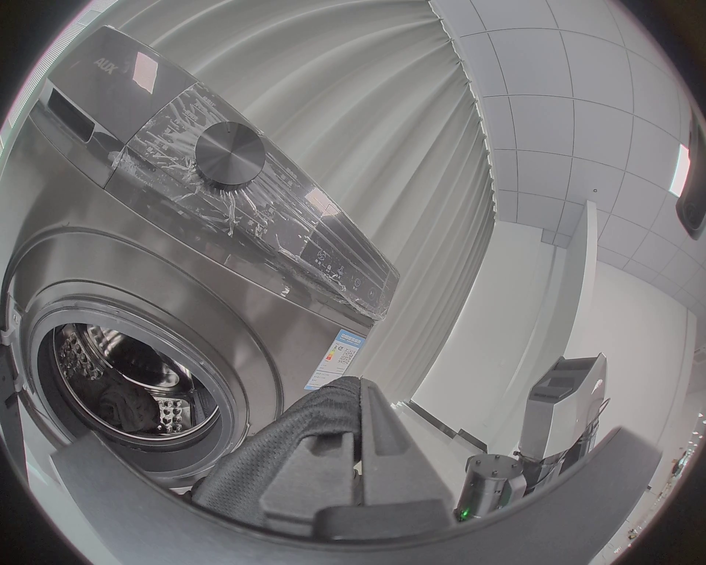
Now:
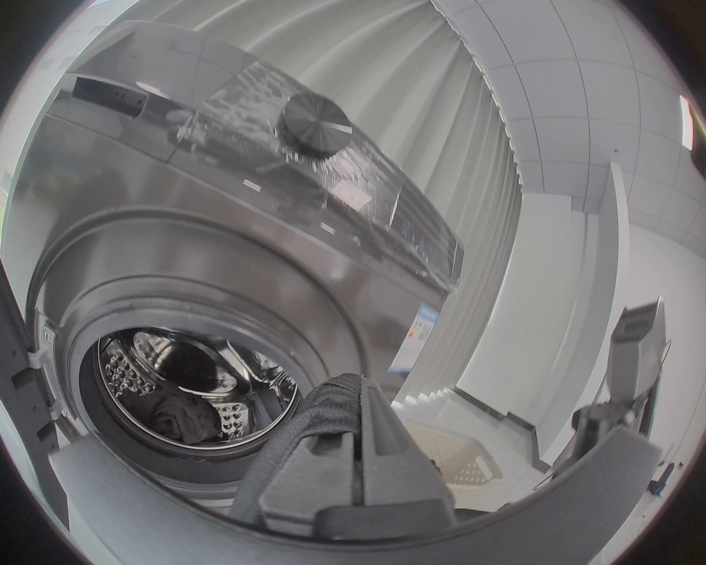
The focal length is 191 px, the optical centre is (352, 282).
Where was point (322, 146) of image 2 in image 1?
[228, 179]
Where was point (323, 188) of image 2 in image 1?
[229, 218]
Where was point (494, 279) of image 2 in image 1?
[456, 299]
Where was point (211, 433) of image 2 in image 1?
[148, 424]
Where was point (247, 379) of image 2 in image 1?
[189, 377]
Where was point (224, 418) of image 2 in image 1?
[164, 412]
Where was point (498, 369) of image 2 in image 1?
[453, 387]
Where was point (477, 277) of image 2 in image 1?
[438, 297]
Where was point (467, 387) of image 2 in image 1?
[422, 401]
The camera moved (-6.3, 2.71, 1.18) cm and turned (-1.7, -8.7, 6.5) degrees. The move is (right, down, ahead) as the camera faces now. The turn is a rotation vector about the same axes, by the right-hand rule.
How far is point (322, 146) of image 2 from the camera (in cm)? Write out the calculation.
In image 1: (228, 179)
Lens distortion: too large to triangulate
Estimated depth ≈ 12.0 cm
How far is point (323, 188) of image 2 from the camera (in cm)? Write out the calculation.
In image 1: (229, 218)
Lens distortion: too large to triangulate
Estimated depth ≈ 13.9 cm
